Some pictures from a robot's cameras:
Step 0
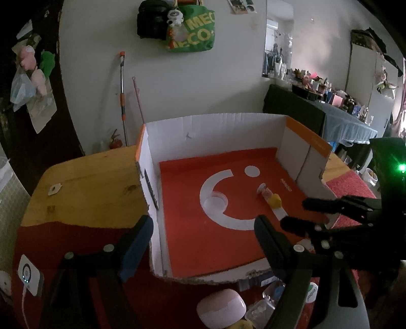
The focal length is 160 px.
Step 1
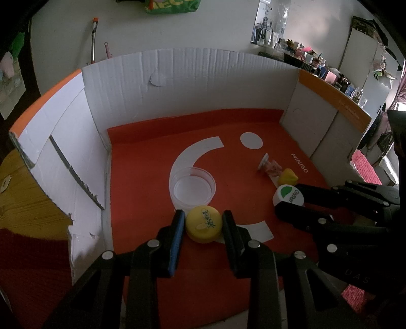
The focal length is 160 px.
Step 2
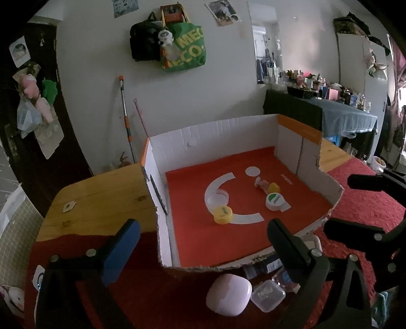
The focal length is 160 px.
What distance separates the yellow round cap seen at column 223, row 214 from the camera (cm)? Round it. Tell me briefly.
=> Roughly 23 centimetres from the viewpoint.
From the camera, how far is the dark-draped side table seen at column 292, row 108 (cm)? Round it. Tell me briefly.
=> Roughly 92 centimetres from the viewpoint.
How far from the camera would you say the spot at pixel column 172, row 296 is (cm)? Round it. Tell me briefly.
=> About 15 centimetres from the camera.
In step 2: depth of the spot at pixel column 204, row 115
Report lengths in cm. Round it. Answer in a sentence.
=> I'd say 127 centimetres.
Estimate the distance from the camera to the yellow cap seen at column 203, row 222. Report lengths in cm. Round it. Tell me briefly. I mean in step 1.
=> About 11 centimetres from the camera.
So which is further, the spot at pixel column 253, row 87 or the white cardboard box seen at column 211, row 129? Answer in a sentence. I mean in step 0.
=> That would be the spot at pixel column 253, row 87.
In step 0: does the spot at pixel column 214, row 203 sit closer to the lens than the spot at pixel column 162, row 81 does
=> yes
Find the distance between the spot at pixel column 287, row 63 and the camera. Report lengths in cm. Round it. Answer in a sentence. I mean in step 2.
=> The spot at pixel column 287, row 63 sits about 102 centimetres away.
